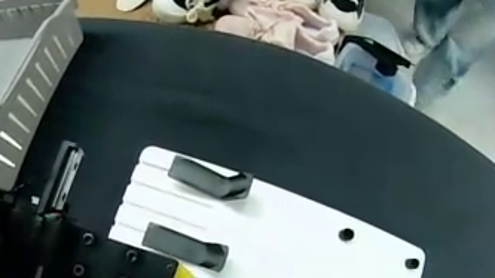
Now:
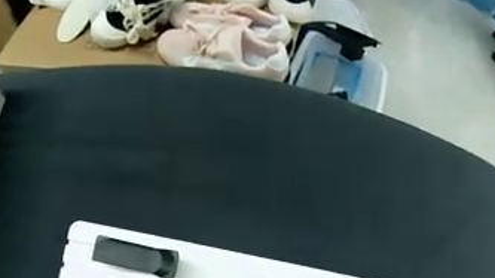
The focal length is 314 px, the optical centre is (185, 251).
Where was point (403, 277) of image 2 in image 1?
[429, 243]
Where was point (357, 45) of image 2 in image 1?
[391, 62]
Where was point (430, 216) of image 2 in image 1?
[451, 198]
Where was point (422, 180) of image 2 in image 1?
[447, 167]
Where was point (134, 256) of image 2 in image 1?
[207, 178]
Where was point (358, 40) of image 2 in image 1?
[393, 59]
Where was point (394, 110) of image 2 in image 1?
hidden
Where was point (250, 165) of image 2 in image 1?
[308, 126]
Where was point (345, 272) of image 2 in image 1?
[381, 228]
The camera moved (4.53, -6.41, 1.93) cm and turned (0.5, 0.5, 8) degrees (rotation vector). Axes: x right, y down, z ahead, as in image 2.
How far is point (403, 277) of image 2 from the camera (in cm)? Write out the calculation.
In image 1: (429, 243)
Lens distortion: too large to triangulate
Estimated depth ~ 23.9 cm
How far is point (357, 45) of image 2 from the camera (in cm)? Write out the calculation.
In image 1: (391, 62)
Lens distortion: too large to triangulate
Estimated depth ~ 77.0 cm
